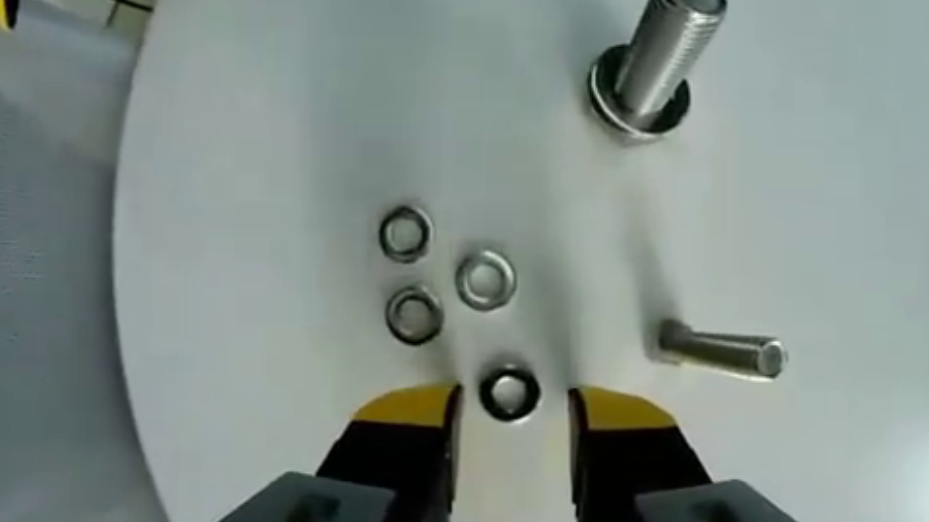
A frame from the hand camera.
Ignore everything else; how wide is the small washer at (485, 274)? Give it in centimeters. Maybe 1.9 centimeters.
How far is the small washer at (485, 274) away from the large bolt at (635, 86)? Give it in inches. I get 3.0 inches.
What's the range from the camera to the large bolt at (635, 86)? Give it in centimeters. Roughly 11.7 centimeters from the viewpoint.
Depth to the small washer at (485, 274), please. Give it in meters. 0.134 meters.
